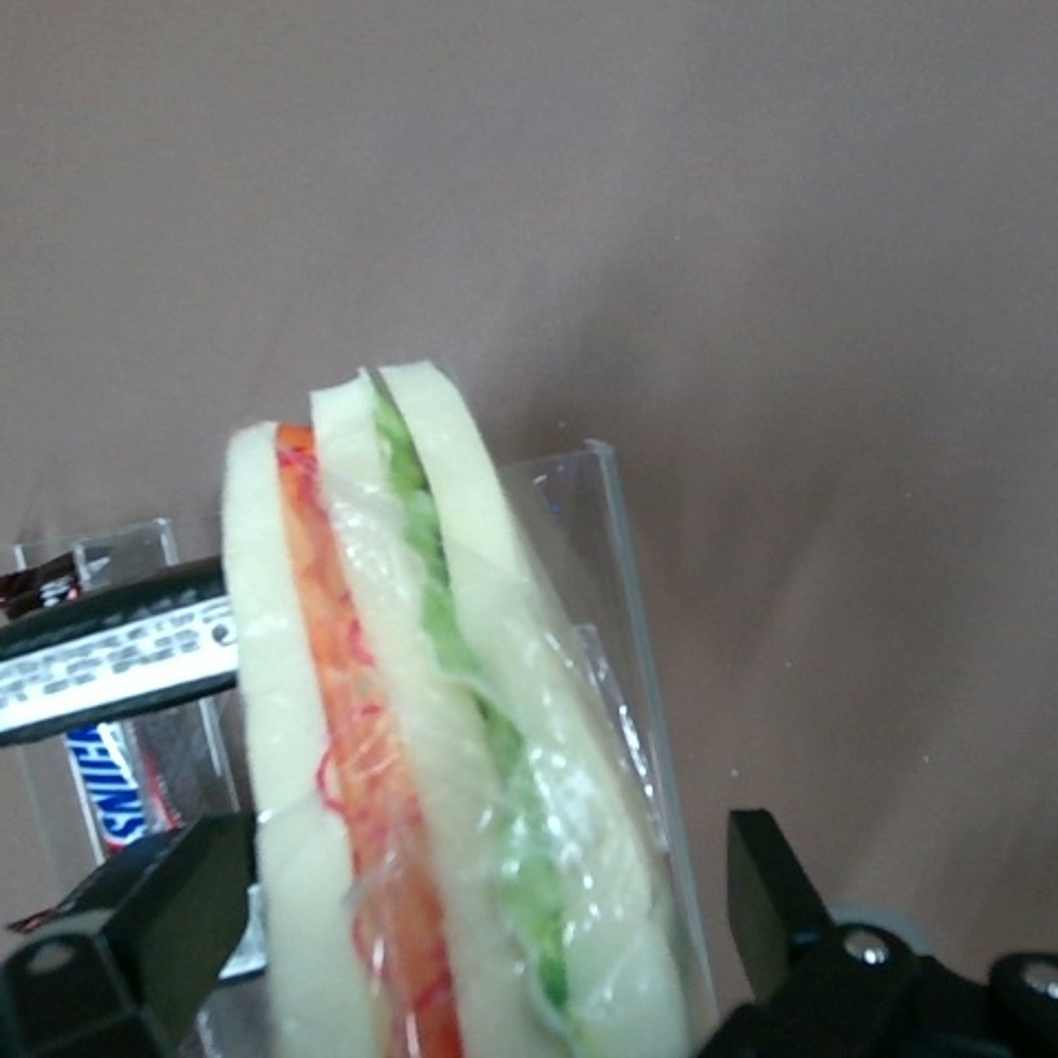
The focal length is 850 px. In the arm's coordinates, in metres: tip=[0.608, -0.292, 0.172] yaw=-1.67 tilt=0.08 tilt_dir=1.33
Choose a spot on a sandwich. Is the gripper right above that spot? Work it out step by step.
Sandwich: pixel (428, 726)
Going straight down, the gripper lands at: (494, 821)
Gap right in the picture ≈ -0.004 m
Gap up in the picture ≈ 0.029 m
Picture right, in the arm's axes = (cos(yaw), sin(yaw)) = (cos(-1.67), sin(-1.67)) = (-0.099, -0.995)
Picture up, in the arm's axes = (-sin(yaw), cos(yaw)) = (0.995, -0.099)
Move = gap right * picture right + gap up * picture up = -0.004 * (-0.099, -0.995) + 0.029 * (0.995, -0.099) = (0.029, 0.001) m
New position = tip + move = (0.608, -0.292) + (0.029, 0.001) = (0.637, -0.291) m
Distance to move = sqrt(0.029^2 + 0.001^2) = 0.029 m
Lined up (within 0.02 m)? 0.029 >= 0.02, so no
